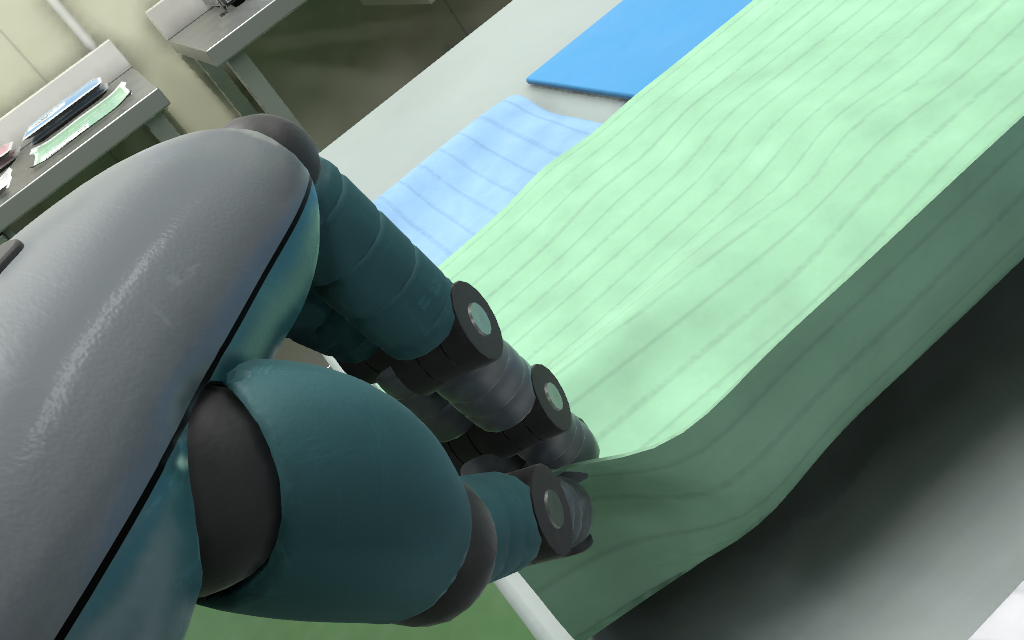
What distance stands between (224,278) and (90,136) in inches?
65.38

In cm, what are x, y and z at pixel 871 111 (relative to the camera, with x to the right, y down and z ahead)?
(12.1, -7.0, 32.0)

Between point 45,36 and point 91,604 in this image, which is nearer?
point 91,604

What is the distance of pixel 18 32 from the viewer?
211.3 centimetres

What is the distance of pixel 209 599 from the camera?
103mm

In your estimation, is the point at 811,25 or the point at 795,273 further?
the point at 811,25

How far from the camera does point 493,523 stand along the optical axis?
14.1cm

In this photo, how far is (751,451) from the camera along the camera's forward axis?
0.636 ft

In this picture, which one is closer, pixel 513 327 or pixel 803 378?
pixel 803 378

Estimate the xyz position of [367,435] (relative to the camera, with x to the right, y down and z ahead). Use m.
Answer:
(-0.016, 0.013, 0.106)

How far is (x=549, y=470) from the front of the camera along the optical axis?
17.4 centimetres

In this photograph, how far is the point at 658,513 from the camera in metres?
0.205

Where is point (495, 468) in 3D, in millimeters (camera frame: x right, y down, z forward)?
(-3, 30, 191)

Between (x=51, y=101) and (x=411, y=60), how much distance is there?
0.870m

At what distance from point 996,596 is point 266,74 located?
2.374 m

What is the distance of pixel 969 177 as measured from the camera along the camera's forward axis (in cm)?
19.2

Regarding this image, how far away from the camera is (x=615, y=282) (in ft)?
1.122

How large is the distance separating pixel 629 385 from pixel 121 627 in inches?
8.53

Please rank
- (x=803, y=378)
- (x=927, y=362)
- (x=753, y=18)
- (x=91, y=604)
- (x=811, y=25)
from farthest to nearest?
(x=753, y=18), (x=811, y=25), (x=927, y=362), (x=803, y=378), (x=91, y=604)

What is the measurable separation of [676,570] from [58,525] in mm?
159

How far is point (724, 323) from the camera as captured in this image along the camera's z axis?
28.6 cm

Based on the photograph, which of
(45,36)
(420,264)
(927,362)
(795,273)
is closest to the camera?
(420,264)

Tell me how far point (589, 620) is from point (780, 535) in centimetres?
4.9
